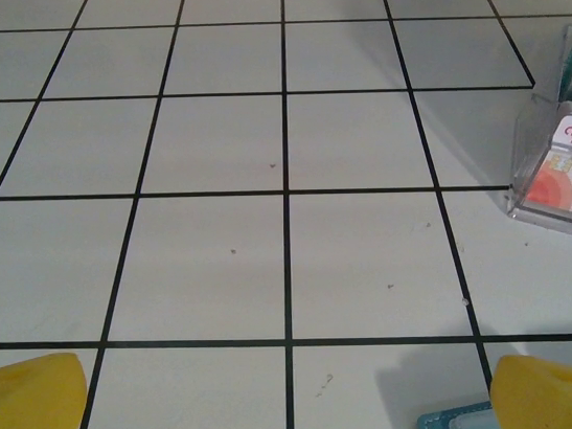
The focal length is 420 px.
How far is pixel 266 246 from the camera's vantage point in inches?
9.87

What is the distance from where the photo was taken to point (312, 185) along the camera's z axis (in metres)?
0.277

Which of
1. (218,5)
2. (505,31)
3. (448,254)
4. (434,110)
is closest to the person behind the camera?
(448,254)

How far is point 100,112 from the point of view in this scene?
0.323 meters

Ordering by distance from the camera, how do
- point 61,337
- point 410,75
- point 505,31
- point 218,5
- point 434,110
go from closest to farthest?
1. point 61,337
2. point 434,110
3. point 410,75
4. point 505,31
5. point 218,5

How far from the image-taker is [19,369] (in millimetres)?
80

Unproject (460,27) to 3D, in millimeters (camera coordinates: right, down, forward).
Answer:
(159, -169, 379)

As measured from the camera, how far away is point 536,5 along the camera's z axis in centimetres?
39.6

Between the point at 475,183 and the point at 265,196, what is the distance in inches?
5.51

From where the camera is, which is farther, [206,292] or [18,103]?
[18,103]

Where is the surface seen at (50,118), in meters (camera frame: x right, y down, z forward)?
(-0.183, -0.075, 0.320)

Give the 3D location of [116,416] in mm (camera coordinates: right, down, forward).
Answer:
(-83, 99, 197)

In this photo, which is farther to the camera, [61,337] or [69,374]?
[61,337]

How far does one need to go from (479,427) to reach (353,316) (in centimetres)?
7.7

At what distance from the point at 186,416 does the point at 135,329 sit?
5.5cm

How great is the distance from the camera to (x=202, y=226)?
26.0cm

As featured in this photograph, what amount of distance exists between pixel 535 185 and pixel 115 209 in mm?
260

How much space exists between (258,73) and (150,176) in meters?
0.131

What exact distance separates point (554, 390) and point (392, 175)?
0.711 feet

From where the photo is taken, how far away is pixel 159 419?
19.6cm

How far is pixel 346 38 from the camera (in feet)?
1.220

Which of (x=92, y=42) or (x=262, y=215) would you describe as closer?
(x=262, y=215)

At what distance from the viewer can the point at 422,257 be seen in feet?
0.803
